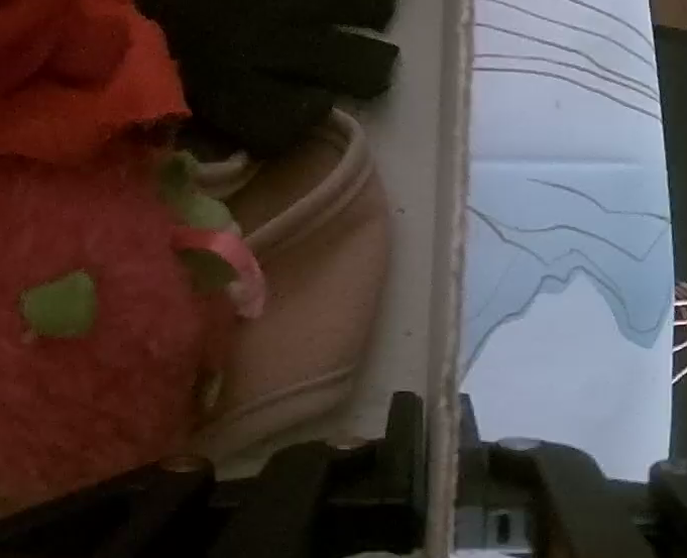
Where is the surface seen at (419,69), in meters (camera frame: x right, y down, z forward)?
(0.022, -0.064, 0.222)

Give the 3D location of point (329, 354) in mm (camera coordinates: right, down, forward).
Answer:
(-4, 19, 186)

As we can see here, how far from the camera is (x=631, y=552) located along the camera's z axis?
0.069 meters

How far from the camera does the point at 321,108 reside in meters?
0.203

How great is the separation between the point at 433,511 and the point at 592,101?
0.159 metres

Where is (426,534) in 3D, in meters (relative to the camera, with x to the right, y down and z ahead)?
(0.011, 0.035, 0.099)

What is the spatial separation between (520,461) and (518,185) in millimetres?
127

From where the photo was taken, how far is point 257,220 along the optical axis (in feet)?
0.654

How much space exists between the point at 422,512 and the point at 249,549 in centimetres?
3.2

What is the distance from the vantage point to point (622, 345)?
0.197 m

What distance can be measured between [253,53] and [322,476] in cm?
14.7

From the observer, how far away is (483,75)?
0.732 feet

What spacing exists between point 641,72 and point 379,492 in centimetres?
17.6

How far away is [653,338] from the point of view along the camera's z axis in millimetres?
197

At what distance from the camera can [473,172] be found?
21.5cm

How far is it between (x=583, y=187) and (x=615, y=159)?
0.045ft

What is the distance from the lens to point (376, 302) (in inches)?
7.79

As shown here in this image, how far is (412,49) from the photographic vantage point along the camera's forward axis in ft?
0.734
